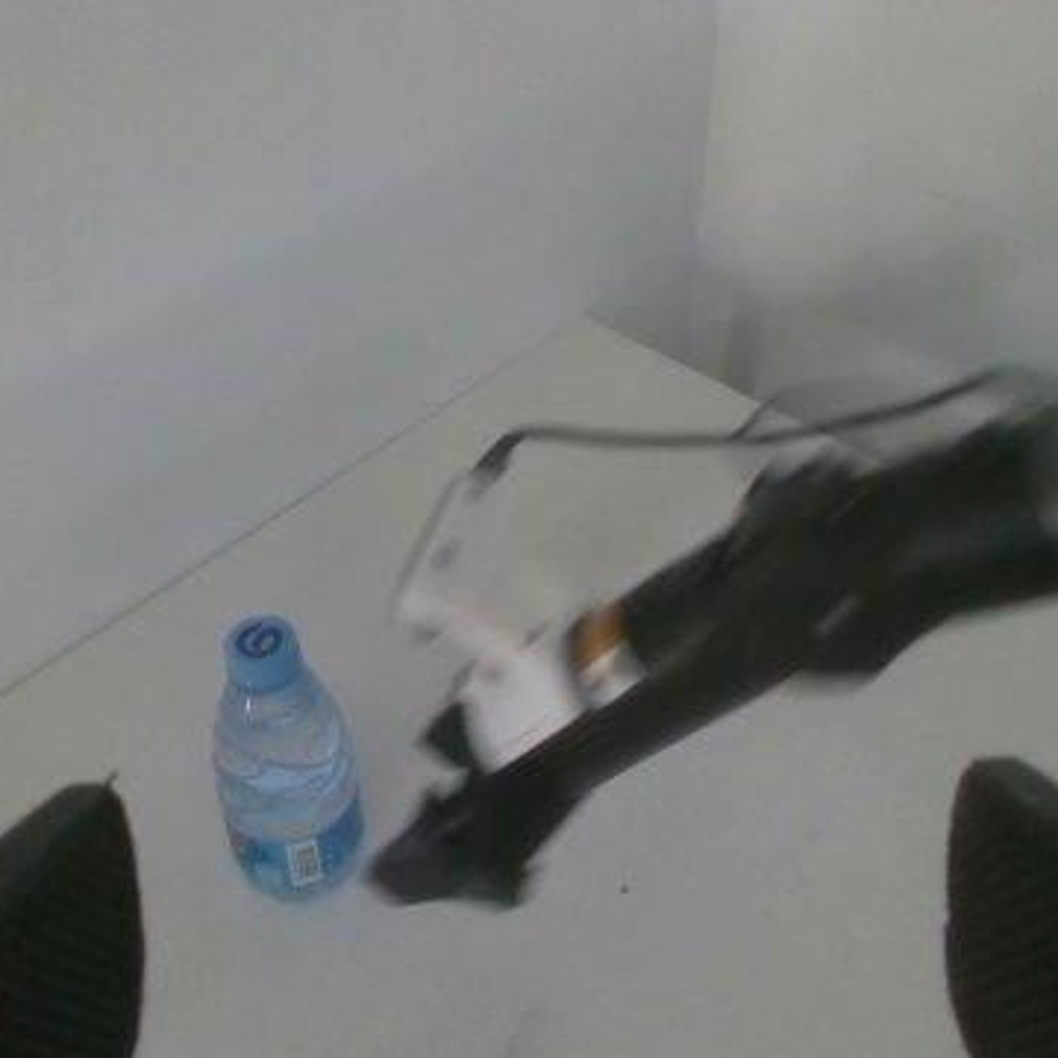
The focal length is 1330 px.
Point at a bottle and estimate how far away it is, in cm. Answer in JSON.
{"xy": [283, 747], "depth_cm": 57.1}
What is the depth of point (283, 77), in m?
0.69
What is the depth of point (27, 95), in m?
0.59
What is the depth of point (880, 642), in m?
0.40
